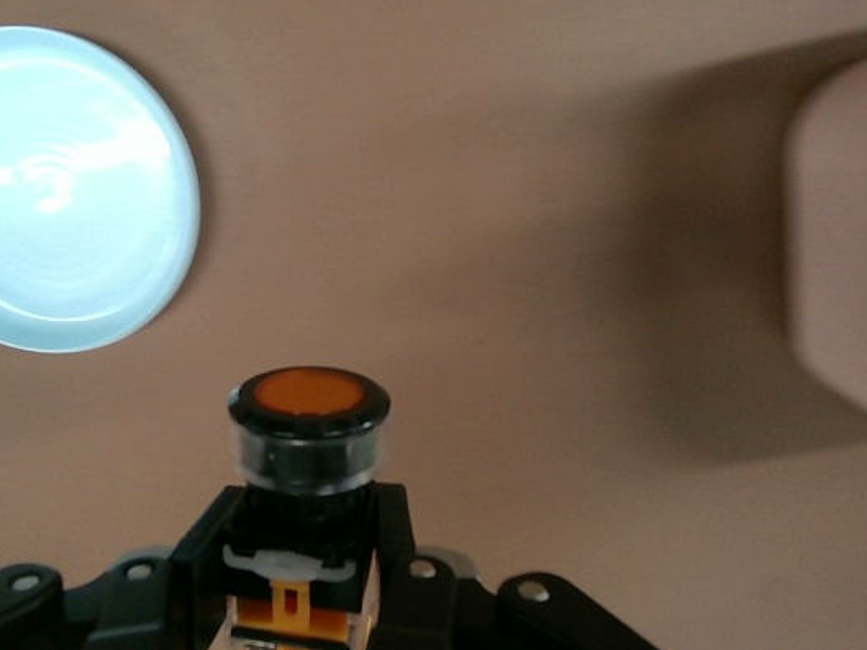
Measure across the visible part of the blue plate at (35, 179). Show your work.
Real size ≈ 18.4 cm
Edges: (35, 28), (35, 349)
Apparent size = 349 − 28 = 321 px
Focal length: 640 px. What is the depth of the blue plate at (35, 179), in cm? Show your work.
Distance from the camera = focal length × real size ÷ apparent size = 640 × 18.4 ÷ 321 = 36.7 cm
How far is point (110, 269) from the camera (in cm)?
38.1
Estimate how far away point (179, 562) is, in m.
0.119
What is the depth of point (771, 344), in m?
0.396
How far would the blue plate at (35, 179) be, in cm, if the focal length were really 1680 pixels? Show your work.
Distance from the camera = focal length × real size ÷ apparent size = 1680 × 18.4 ÷ 321 = 96.3 cm
